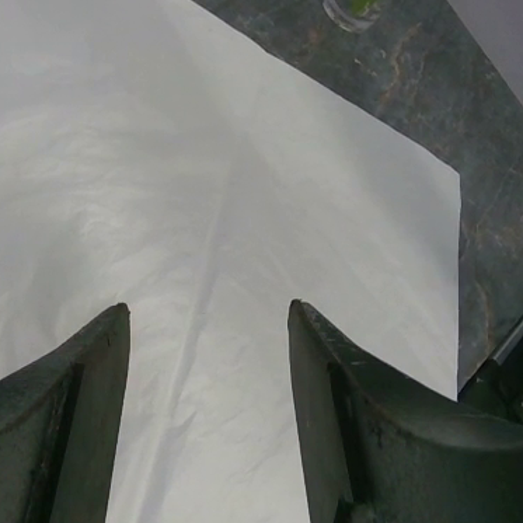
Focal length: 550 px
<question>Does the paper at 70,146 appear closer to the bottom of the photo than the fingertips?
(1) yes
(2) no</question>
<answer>(2)</answer>
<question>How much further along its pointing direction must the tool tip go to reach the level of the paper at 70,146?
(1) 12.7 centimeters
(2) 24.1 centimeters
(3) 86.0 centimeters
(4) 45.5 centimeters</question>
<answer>(2)</answer>
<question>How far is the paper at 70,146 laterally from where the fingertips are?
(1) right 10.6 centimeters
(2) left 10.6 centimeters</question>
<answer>(2)</answer>
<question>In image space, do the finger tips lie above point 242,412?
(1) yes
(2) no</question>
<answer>(1)</answer>
